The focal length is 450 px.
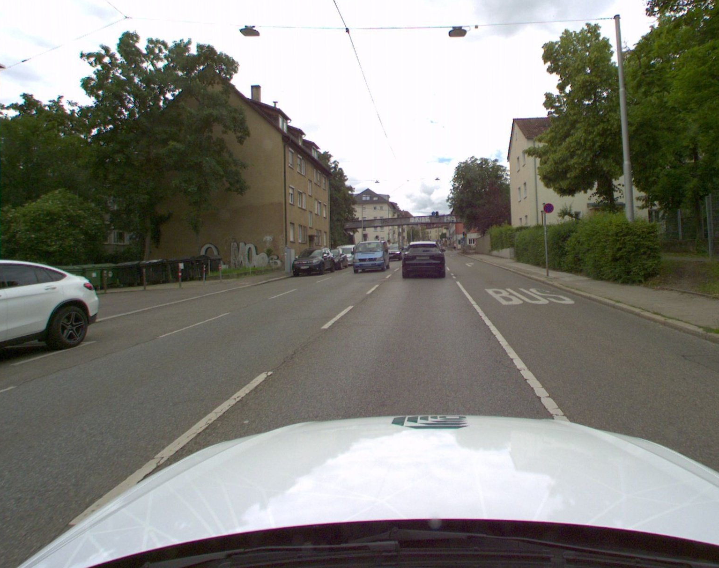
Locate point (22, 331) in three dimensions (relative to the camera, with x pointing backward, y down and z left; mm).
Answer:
(-7961, 679, 5132)

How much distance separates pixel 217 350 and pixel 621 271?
11714 millimetres

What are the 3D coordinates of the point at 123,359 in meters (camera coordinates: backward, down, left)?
(-7.36, 1.05, 3.38)

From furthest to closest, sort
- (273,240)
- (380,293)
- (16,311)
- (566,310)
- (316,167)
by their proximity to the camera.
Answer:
1. (316,167)
2. (273,240)
3. (380,293)
4. (566,310)
5. (16,311)

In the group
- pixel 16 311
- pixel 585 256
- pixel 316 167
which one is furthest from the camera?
pixel 316 167

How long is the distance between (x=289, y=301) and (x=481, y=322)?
6.98 meters

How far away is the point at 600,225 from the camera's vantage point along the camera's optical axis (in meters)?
14.2

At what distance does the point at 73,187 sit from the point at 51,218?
6.01 m

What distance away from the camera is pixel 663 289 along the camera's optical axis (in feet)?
35.5

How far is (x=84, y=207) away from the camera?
105ft

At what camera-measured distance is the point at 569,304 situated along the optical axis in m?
10.4

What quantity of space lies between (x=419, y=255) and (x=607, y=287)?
8.60 m

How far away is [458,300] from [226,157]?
26961mm

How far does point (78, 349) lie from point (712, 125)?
49.5 ft

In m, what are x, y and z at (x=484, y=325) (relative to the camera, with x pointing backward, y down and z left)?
(-8.21, 0.76, -2.33)

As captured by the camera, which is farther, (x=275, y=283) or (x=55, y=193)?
(x=55, y=193)

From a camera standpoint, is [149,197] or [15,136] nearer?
[149,197]

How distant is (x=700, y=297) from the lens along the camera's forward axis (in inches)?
364

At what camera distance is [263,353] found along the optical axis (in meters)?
6.88

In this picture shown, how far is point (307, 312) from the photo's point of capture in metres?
11.1

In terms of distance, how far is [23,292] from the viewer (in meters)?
7.96

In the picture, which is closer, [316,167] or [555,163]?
[555,163]

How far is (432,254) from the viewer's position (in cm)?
1952
